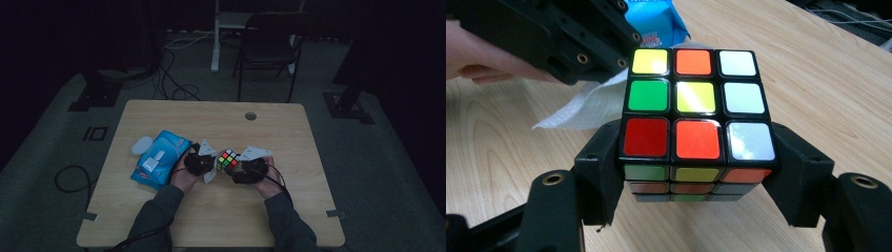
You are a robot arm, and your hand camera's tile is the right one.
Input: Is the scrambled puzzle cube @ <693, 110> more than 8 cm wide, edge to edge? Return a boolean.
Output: False
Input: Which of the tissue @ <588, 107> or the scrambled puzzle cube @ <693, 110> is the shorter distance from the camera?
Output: The scrambled puzzle cube.
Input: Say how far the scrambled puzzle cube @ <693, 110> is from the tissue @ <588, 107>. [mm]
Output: 71 mm.
